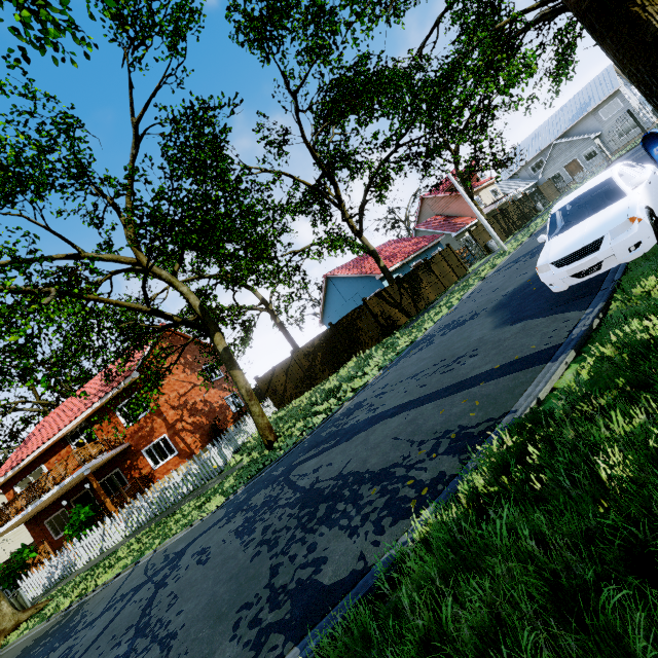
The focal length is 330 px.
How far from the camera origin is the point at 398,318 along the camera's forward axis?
1933 cm

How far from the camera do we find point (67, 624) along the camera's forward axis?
7.87 meters

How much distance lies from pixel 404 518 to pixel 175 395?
69.5ft

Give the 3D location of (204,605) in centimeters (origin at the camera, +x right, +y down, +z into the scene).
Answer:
(-164, 363, 433)

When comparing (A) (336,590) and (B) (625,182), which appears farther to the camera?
(B) (625,182)

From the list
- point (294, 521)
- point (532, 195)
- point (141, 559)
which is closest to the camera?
point (294, 521)

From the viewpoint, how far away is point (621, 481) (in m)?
2.02

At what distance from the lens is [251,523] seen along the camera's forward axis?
5949 millimetres

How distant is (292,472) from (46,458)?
74.0 ft

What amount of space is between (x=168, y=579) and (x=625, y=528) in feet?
23.9

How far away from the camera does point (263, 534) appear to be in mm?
5176

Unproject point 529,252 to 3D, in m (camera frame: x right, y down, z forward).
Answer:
(8.72, -3.32, 14.27)

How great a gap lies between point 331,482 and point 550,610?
153 inches

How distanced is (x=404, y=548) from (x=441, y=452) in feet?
5.33

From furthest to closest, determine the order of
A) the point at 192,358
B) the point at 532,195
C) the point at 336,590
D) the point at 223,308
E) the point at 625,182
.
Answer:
1. the point at 532,195
2. the point at 192,358
3. the point at 223,308
4. the point at 625,182
5. the point at 336,590

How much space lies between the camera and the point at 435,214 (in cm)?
3962

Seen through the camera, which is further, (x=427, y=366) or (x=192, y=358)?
(x=192, y=358)

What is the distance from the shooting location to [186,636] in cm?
390

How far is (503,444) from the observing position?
126 inches

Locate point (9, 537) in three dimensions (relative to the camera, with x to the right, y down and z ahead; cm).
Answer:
(-2606, 1700, 2686)

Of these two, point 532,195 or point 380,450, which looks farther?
point 532,195

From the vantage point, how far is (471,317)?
9898mm

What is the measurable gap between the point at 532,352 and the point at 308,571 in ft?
13.7
